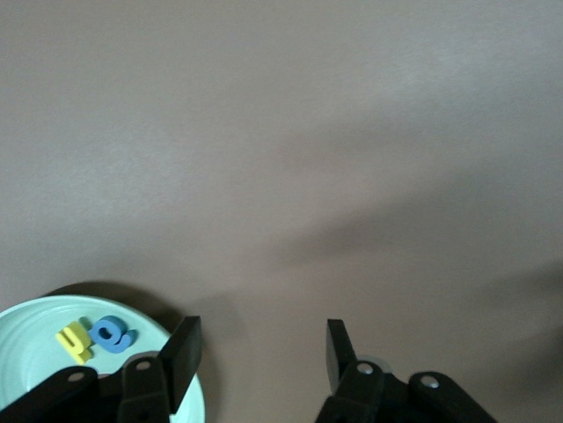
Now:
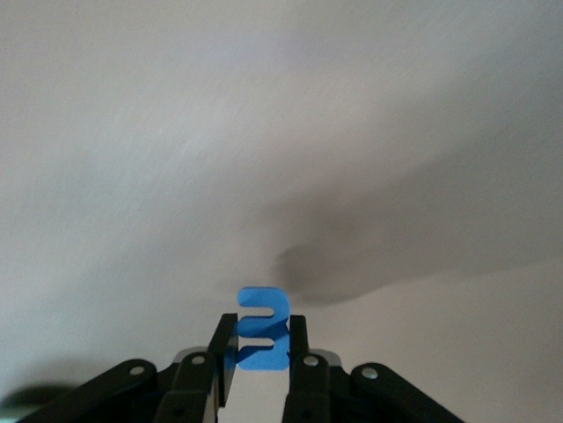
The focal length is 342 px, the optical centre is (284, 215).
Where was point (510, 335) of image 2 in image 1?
[465, 255]
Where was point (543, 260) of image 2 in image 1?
[486, 204]
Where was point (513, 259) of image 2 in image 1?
[470, 201]
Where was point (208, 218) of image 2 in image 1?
[291, 147]
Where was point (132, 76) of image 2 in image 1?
[268, 45]
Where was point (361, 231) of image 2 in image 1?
[387, 170]
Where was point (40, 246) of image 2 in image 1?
[150, 150]
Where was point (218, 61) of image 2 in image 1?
[325, 49]
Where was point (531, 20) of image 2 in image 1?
[487, 66]
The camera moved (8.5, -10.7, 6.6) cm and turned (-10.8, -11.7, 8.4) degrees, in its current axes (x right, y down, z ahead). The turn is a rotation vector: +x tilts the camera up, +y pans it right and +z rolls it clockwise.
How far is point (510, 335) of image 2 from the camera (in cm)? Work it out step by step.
Same point in image 1: (465, 255)
Lens distortion: small
With the camera's turn undone = (465, 255) rotated by (10.8, 11.7, -8.4) degrees = (567, 155)
Shift in y = 155 − 335 = -180 px
Pixels from centre = 155 − 215 = -60 px
Depth = (focal length × move down − pixels from centre × move ahead) ÷ shift = (342 × (-10.7) − (-60) × 6.6) ÷ (-180) = (-3659.4 − (-396)) ÷ (-180) = -3263.4 ÷ (-180) = 18.1 cm
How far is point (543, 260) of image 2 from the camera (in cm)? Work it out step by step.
Same point in image 1: (486, 204)
Lens distortion: small
With the camera's turn undone = (486, 204) rotated by (10.8, 11.7, -8.4) degrees = (595, 89)
Shift in y = 89 − 260 = -171 px
Pixels from centre = 89 − 215 = -126 px
Depth = (focal length × move down − pixels from centre × move ahead) ÷ shift = (342 × (-10.7) − (-126) × 6.6) ÷ (-171) = (-3659.4 − (-831.6)) ÷ (-171) = -2827.8 ÷ (-171) = 16.5 cm
